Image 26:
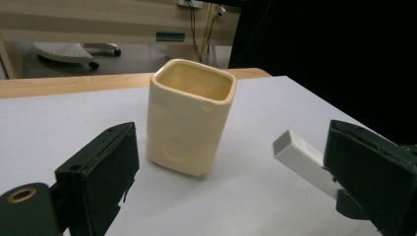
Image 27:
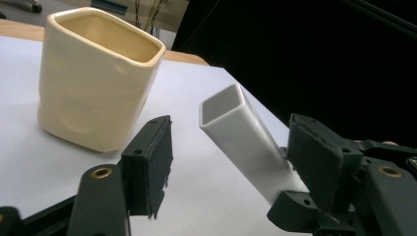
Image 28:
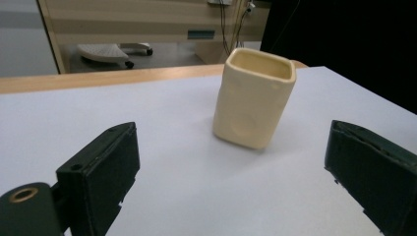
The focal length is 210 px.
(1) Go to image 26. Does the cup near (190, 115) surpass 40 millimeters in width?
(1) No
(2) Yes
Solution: 2
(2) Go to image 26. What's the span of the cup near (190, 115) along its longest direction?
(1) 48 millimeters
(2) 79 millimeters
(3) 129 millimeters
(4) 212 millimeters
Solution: 3
